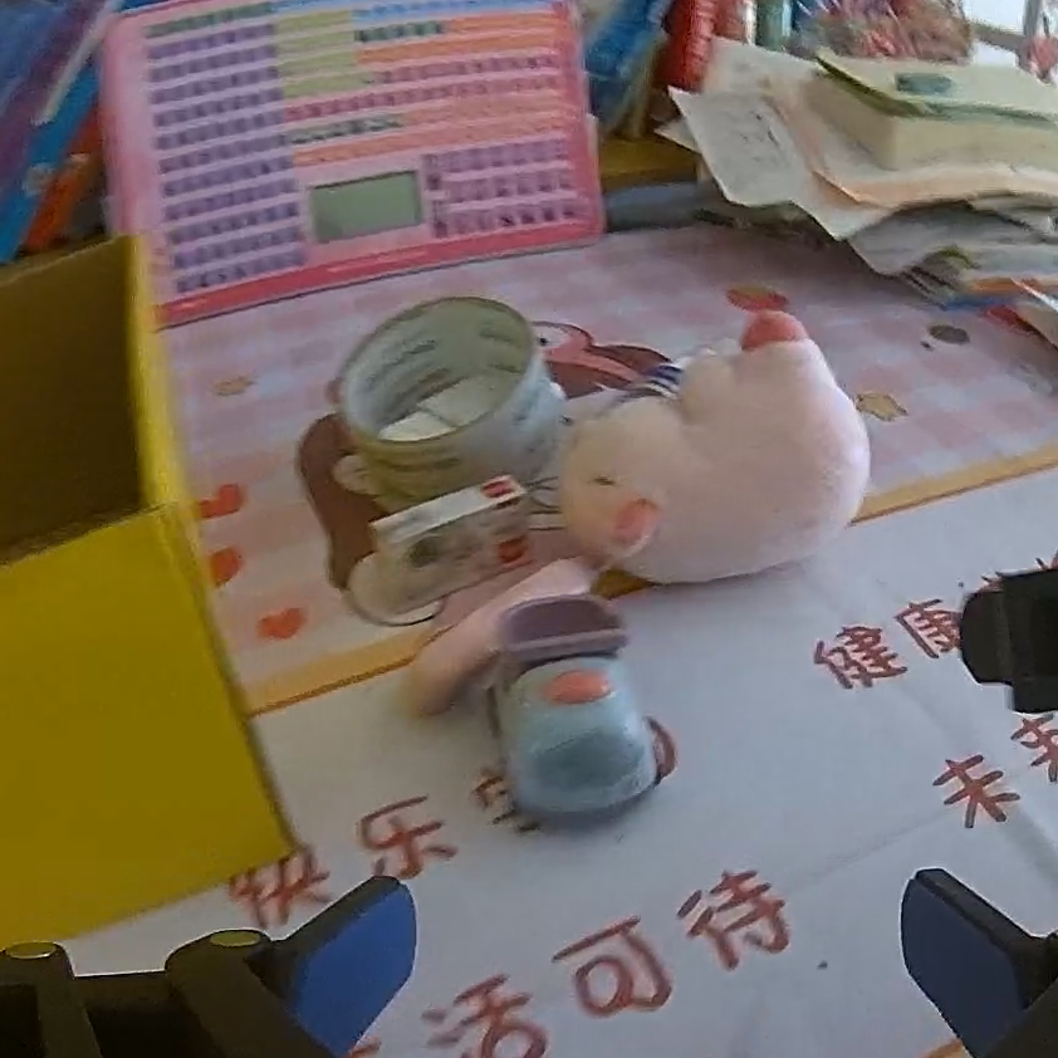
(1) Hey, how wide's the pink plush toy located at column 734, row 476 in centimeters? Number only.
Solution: 6.9
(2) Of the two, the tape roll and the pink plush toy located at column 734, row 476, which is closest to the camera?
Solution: pink plush toy
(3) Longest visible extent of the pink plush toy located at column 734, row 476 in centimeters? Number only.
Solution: 10.3
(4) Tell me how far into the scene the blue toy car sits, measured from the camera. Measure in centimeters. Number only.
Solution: 24.2
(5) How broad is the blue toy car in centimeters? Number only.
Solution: 3.9
